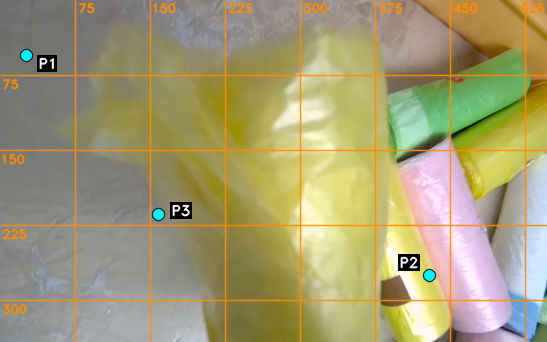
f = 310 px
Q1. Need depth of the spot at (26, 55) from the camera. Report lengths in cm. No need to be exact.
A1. about 18 cm

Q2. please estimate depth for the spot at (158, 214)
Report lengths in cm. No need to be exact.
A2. about 20 cm

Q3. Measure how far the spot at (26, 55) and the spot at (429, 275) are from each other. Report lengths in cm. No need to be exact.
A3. about 27 cm

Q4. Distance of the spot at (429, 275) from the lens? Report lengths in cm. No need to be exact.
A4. about 20 cm

